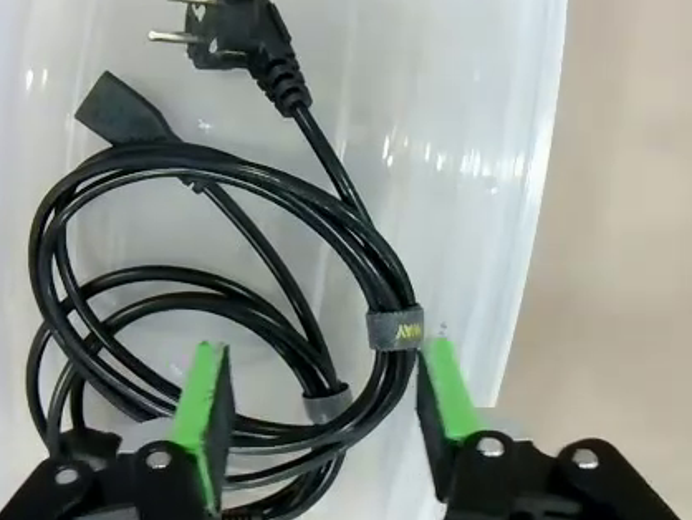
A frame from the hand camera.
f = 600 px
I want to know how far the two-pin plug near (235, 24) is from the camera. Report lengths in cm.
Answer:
19.7 centimeters
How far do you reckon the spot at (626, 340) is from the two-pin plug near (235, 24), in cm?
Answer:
24.9 centimeters
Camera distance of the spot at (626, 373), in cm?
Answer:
30.1 centimeters
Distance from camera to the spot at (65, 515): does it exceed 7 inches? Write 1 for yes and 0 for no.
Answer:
0
